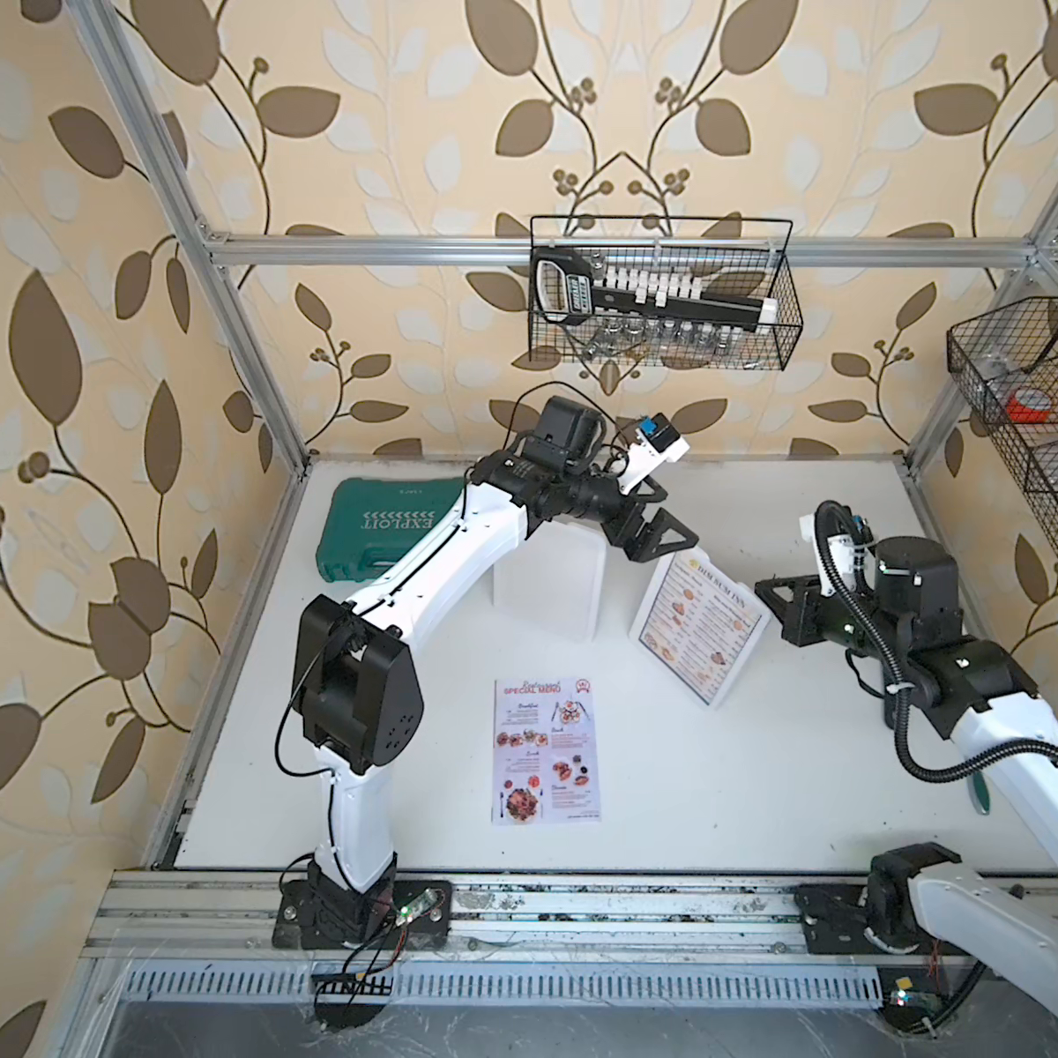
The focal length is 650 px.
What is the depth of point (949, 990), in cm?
70.7
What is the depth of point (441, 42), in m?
0.758
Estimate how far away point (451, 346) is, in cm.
106.5
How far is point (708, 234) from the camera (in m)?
0.924
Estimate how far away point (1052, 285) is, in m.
0.904
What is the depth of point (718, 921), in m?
0.758
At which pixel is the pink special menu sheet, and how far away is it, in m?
(546, 753), 0.881 m
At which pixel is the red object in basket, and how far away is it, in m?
(1026, 405), 0.819 m
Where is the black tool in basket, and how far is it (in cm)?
(566, 284), 86.1 cm
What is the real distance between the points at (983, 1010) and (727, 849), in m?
0.293
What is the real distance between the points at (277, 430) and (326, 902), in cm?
82.9
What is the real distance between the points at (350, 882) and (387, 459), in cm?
78.1
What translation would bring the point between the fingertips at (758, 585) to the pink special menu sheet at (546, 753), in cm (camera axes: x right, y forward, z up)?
-25.7, 10.6, -23.7
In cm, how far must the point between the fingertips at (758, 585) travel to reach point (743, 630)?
7.0
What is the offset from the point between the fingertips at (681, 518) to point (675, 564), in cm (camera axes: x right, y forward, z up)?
0.5, 6.7, -6.0
